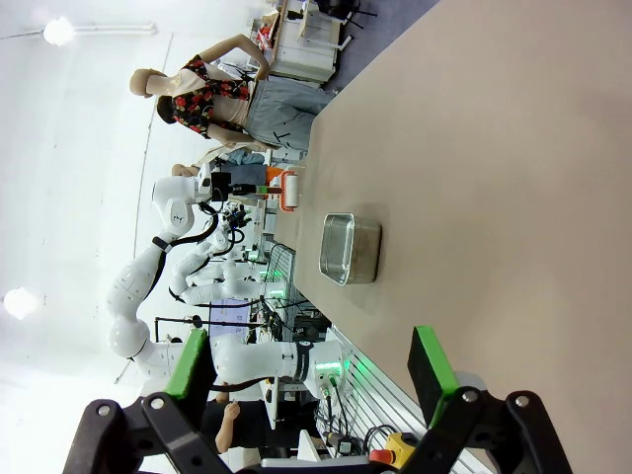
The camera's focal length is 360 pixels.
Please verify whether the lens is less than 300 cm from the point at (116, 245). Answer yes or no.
No.
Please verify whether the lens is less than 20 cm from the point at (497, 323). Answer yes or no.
No.
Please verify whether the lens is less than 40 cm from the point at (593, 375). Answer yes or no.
Yes.
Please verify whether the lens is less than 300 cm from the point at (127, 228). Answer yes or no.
No.
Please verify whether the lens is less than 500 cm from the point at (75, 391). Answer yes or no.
Yes.
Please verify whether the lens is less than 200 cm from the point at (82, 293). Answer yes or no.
No.
